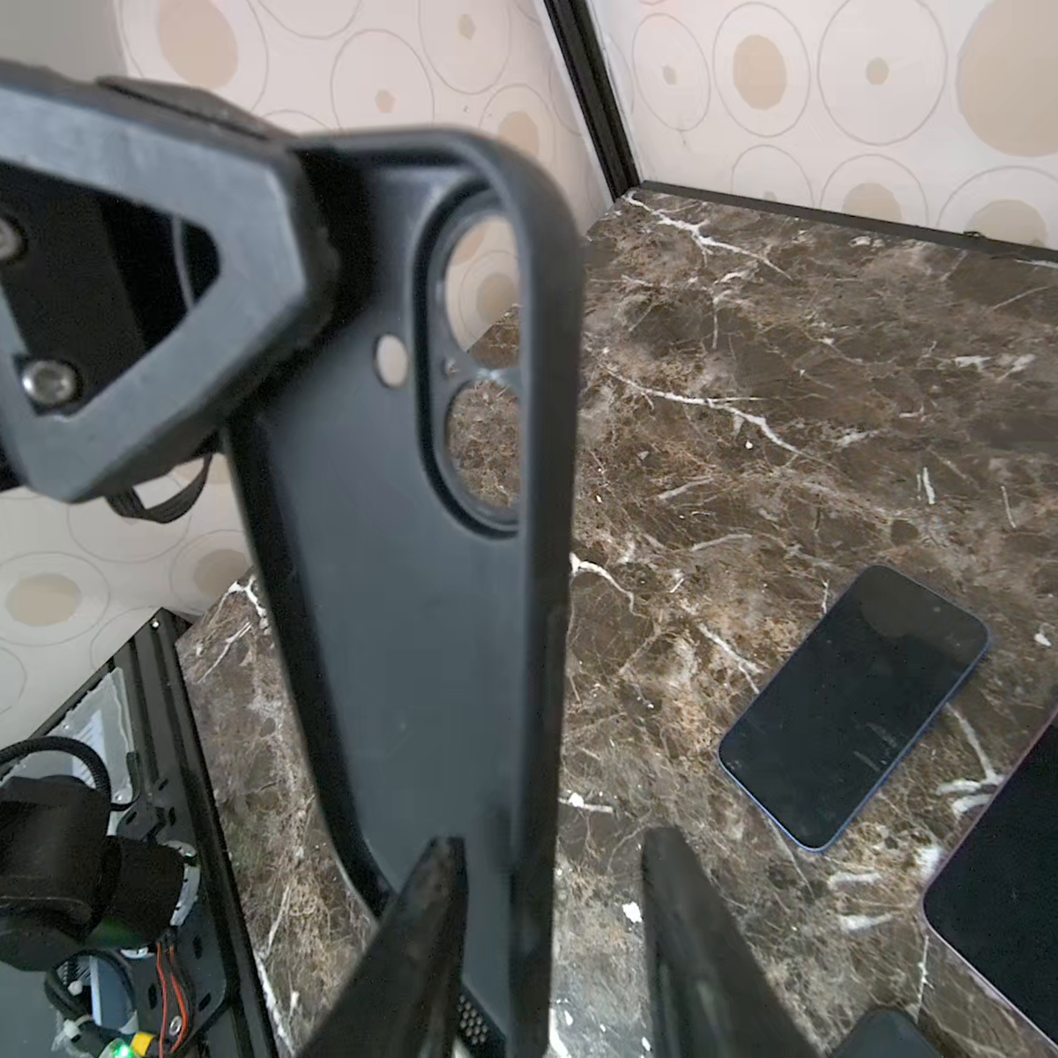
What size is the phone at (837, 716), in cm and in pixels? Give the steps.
True span ~ 14.7 cm
Opposite edges: (762, 809), (938, 594)
Span in pixels = sqrt((938 - 762)**2 + (809 - 594)**2) = 278 px
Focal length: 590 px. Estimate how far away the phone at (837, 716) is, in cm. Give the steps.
Distance = focal length * true span / span in pixels = 590 * 14.7 / 278 = 31.2 cm
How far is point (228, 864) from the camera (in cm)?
44.7
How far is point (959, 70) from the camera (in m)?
0.42
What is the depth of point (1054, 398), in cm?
36.7
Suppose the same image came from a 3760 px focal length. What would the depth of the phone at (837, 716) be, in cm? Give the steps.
Distance = focal length * true span / span in pixels = 3760 * 14.7 / 278 = 198.8 cm
